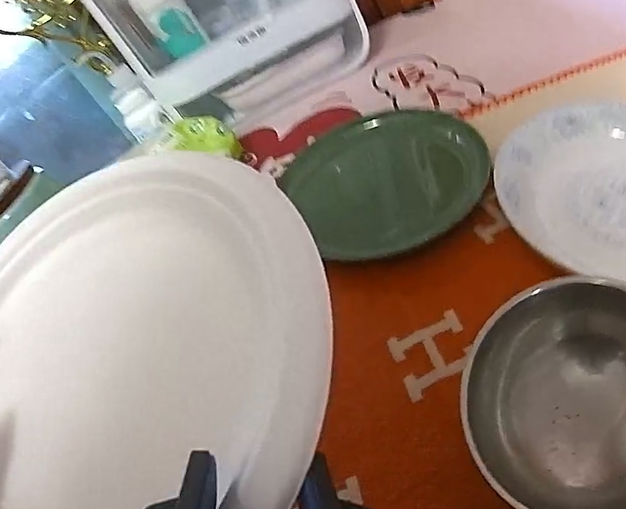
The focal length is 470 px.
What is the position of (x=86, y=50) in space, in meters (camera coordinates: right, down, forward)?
(-0.297, -0.297, 0.552)

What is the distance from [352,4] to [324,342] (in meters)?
0.475

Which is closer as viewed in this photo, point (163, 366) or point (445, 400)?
point (163, 366)

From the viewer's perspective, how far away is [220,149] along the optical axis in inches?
17.93

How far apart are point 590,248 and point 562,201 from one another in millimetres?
44

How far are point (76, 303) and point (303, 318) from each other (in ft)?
0.396

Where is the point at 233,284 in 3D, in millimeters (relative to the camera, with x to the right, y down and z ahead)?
(-27, 10, 158)

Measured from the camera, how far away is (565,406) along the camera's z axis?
0.585 ft

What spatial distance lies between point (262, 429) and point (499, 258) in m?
0.222

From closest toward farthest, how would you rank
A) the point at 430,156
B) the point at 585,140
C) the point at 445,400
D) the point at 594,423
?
the point at 594,423
the point at 445,400
the point at 585,140
the point at 430,156

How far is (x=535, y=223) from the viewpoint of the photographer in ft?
0.895

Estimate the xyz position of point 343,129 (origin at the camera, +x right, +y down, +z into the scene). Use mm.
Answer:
(29, -115, 418)

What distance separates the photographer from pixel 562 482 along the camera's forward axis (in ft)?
0.516

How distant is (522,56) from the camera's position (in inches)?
17.21

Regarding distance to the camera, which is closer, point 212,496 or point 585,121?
point 212,496

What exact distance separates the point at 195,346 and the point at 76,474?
7.2 cm

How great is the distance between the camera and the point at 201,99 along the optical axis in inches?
19.76

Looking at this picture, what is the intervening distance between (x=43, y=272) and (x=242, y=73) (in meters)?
0.357

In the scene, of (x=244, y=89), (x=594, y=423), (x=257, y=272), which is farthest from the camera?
(x=244, y=89)

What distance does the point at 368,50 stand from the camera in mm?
526

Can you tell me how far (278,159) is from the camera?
1.532 feet

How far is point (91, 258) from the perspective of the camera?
0.199 metres

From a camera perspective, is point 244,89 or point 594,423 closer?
point 594,423
